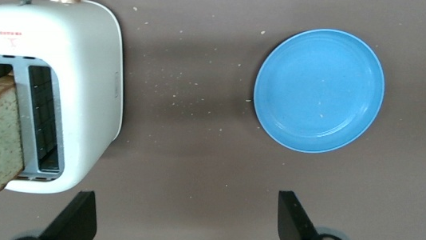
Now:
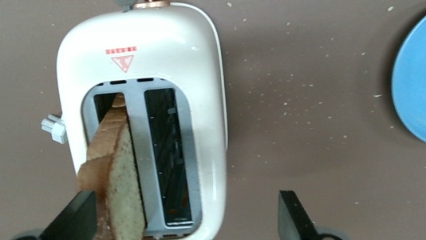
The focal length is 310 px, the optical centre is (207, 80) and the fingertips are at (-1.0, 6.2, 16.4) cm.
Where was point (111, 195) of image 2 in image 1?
out of view
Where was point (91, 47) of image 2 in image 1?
out of view
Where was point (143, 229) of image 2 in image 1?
[19, 169]
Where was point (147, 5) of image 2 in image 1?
[60, 0]
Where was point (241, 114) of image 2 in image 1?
[137, 98]
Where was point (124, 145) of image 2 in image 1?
[6, 103]
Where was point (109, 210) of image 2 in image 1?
out of view
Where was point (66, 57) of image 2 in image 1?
out of view
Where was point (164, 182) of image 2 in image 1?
[44, 137]
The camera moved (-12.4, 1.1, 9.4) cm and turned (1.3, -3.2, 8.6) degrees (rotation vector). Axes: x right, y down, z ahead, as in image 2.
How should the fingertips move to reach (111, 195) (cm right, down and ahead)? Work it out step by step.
Same point in image 1: out of view, so can't triangulate
Depth ≈ 20.2 cm
Right of the camera = (x - centre x) * depth / focal length = (111 - 207) * 20.2 / 310 = -6.3 cm
Down from the camera = (y - centre y) * depth / focal length = (195 - 80) * 20.2 / 310 = 7.5 cm
From the fingertips = (right, down, depth) - fingertips = (-6.3, 7.5, 20.2) - (-1.0, 6.2, 16.4) = (-5.3, 1.3, 3.8) cm
Between the fingers? no
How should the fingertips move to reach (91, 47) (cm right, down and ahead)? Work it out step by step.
Same point in image 1: out of view, so can't triangulate
Depth ≈ 23.4 cm
Right of the camera = (x - centre x) * depth / focal length = (91 - 207) * 23.4 / 310 = -8.8 cm
Down from the camera = (y - centre y) * depth / focal length = (47 - 80) * 23.4 / 310 = -2.5 cm
From the fingertips = (right, down, depth) - fingertips = (-8.8, -2.5, 23.4) - (-1.0, 6.2, 16.4) = (-7.8, -8.7, 7.0) cm
Between the fingers? no
